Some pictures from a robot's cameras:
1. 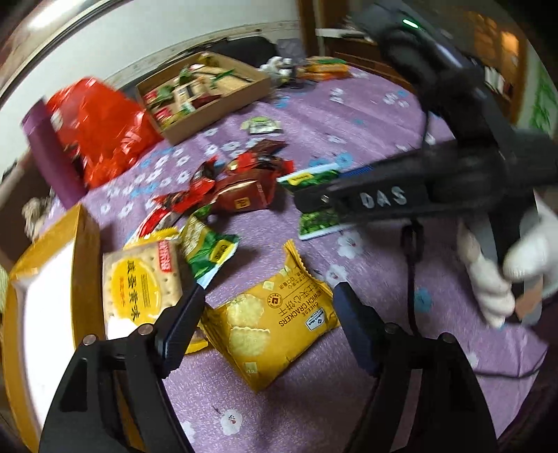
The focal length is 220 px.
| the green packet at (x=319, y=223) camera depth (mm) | 170 |
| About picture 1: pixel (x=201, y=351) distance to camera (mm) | 126 |
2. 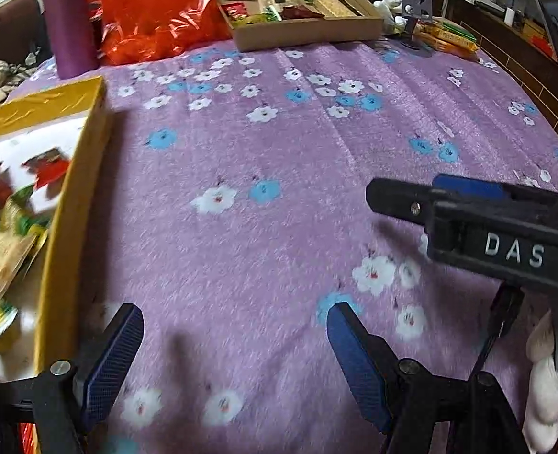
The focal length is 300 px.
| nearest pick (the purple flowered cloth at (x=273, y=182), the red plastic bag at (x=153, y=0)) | purple flowered cloth |
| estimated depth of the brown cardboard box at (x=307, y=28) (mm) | 296 |
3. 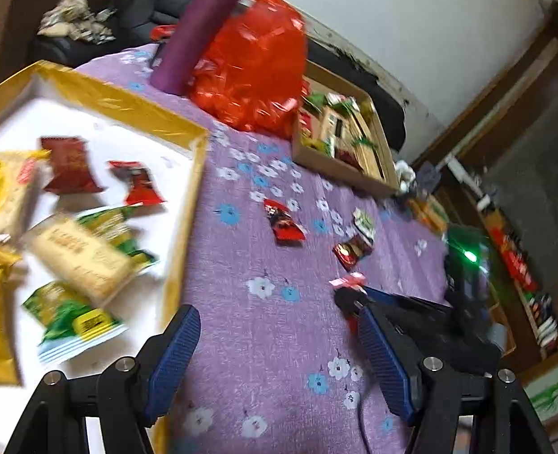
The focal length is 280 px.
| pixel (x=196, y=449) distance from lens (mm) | 125 |
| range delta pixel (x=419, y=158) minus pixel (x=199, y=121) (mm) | 1308 |
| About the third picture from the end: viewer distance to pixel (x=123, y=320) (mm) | 116 |
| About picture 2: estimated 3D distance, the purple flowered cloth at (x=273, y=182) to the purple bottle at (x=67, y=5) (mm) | 353 |
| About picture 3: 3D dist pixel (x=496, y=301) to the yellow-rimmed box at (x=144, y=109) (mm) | 1197 |
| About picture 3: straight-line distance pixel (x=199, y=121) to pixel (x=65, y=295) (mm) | 287 |
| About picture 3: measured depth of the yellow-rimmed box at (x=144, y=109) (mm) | 244 |
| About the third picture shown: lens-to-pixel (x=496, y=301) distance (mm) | 796 |
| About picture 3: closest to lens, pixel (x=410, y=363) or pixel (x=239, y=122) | pixel (x=410, y=363) |
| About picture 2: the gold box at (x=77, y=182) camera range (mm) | 142 |
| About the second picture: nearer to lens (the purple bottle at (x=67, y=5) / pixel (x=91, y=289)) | pixel (x=91, y=289) |
